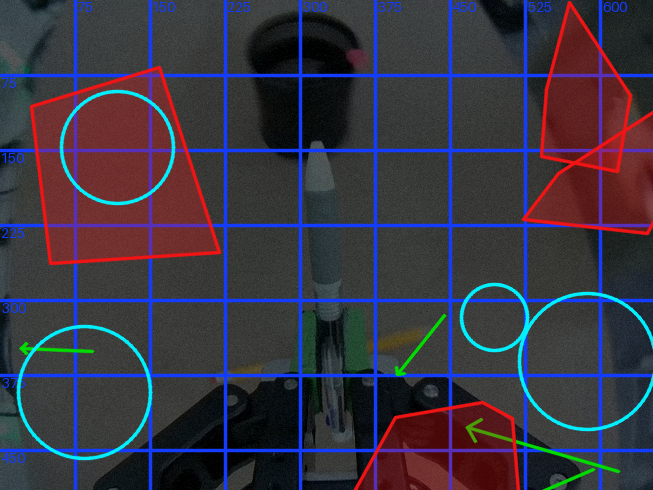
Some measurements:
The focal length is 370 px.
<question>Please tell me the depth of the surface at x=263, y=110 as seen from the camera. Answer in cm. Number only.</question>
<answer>27.4</answer>
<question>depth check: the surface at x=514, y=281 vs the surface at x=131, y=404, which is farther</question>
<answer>surface at x=514, y=281</answer>
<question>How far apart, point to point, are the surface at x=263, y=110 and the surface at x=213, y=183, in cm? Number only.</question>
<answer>7.8</answer>
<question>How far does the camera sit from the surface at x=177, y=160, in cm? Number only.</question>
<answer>31.0</answer>
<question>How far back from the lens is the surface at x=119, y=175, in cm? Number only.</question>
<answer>30.3</answer>
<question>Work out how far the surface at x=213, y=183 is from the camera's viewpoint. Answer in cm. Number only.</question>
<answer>30.7</answer>
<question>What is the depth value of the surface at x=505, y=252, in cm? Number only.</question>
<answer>30.8</answer>
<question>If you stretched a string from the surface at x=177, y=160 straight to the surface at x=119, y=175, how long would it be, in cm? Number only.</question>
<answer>5.9</answer>
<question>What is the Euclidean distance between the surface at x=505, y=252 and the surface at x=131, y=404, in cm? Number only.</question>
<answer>35.0</answer>
